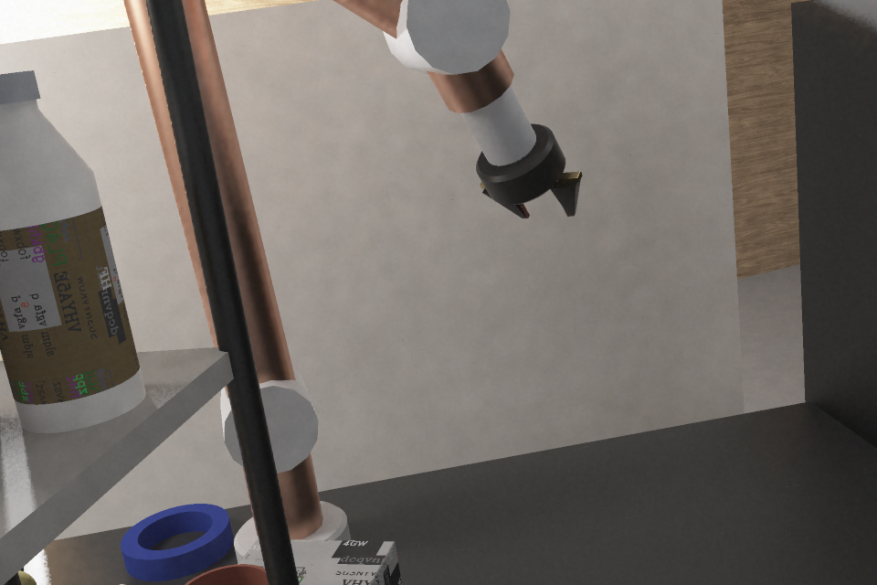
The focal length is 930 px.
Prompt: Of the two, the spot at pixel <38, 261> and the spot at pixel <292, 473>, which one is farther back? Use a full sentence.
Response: When the spot at pixel <38, 261> and the spot at pixel <292, 473> are compared by camera distance, the farther is the spot at pixel <292, 473>.

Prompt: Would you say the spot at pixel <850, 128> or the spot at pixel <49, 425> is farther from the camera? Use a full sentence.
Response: Ranking the spot at pixel <850, 128> and the spot at pixel <49, 425> by depth, the farther comes out as the spot at pixel <850, 128>.

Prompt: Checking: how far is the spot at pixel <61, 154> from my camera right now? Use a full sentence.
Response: The camera is separated from the spot at pixel <61, 154> by 43.6 cm.

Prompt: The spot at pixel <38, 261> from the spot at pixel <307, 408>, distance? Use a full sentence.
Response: Between the spot at pixel <38, 261> and the spot at pixel <307, 408>, the distance is 43.2 cm.

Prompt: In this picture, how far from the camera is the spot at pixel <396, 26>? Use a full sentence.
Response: The depth at the spot at pixel <396, 26> is 74.9 cm.

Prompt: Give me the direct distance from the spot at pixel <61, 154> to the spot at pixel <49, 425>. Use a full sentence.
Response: Going straight from the spot at pixel <61, 154> to the spot at pixel <49, 425> covers 13.0 cm.

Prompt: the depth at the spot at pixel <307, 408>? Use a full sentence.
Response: From the lens, the spot at pixel <307, 408> is about 83.8 cm away.

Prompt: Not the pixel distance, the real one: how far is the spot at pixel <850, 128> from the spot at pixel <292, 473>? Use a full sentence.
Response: The vector from the spot at pixel <850, 128> to the spot at pixel <292, 473> has a length of 63.6 cm.

